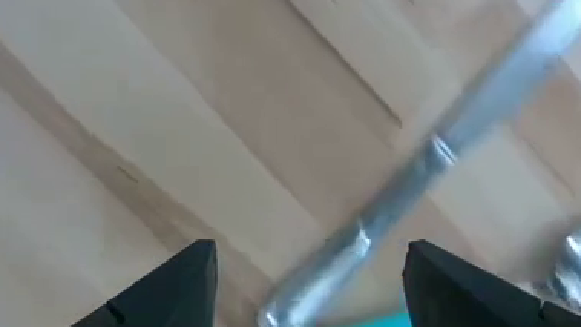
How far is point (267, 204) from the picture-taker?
0.217 meters

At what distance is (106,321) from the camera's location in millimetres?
67

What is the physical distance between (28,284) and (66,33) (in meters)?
0.105

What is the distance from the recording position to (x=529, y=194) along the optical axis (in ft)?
0.773

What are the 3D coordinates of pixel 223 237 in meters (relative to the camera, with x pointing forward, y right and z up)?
(0.215, -0.029, -0.032)

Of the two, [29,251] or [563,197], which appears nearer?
[29,251]

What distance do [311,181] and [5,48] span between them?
0.137m

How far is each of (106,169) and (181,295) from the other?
14.5 centimetres

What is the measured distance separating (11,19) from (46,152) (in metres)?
0.055

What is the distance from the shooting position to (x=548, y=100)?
0.235m

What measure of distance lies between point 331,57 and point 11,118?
0.445ft

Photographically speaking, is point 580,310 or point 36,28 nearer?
point 36,28

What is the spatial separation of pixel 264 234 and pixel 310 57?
0.079m

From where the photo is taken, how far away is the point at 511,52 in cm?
23.1

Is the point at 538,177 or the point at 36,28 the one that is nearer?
the point at 36,28

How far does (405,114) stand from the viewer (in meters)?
0.225

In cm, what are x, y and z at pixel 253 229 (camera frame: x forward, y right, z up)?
(21.7, -1.6, -2.9)

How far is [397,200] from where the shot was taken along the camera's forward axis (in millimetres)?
225

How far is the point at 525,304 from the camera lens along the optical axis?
77mm

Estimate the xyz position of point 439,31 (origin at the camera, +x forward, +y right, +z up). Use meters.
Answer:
(0.226, 0.066, 0.058)

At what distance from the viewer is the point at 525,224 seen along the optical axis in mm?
236
